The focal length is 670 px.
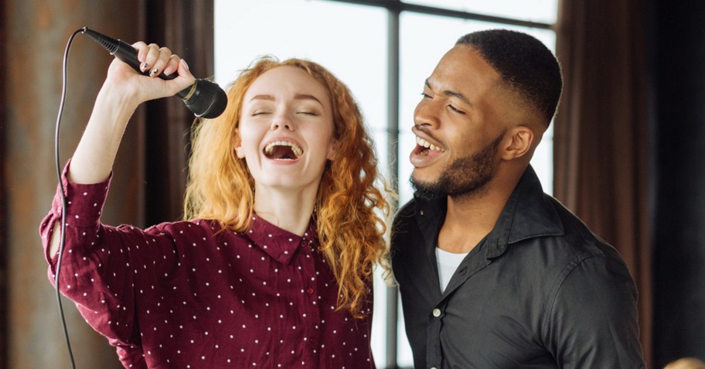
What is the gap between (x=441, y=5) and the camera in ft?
13.2

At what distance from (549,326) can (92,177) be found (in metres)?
1.11

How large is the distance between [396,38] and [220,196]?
2259 mm

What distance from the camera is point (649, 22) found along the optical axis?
4539 mm

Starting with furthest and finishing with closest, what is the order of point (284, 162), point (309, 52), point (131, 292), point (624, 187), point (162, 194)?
point (624, 187) > point (309, 52) > point (162, 194) > point (284, 162) > point (131, 292)

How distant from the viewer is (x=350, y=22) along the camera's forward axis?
373cm

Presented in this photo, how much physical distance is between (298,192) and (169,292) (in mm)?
448

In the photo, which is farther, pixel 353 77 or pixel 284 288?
pixel 353 77

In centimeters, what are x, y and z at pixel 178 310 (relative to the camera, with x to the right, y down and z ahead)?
(-39, 28, 148)

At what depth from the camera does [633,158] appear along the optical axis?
4.40 metres

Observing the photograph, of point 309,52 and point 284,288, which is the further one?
point 309,52

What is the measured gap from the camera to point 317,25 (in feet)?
11.9

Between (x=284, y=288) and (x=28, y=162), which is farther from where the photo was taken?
(x=28, y=162)

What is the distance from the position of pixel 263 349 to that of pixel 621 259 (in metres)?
0.95

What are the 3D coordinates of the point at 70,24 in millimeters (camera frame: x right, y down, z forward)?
(-1020, -579, 2422)

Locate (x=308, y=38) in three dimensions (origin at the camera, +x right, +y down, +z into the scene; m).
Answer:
(-0.24, -0.78, 3.58)

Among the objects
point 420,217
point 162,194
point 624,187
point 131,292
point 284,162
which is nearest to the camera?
point 131,292

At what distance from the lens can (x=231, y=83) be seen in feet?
6.34

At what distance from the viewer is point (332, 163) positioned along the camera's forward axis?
6.27ft

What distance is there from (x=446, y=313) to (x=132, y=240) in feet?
2.80

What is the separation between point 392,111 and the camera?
3822 mm

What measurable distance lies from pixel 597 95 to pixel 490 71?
2741 millimetres

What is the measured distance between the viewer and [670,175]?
4457 millimetres
